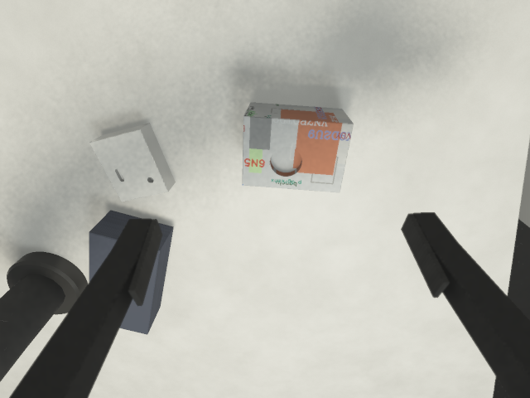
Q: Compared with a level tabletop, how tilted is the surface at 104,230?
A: About 90°.
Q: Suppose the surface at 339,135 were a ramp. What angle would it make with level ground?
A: About 0°.
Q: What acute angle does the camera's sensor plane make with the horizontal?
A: About 29°.
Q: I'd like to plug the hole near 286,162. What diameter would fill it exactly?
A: About 2.5 centimetres.
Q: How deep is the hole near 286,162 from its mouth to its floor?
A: About 0.8 centimetres.
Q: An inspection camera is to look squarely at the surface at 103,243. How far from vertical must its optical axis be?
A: About 0°.
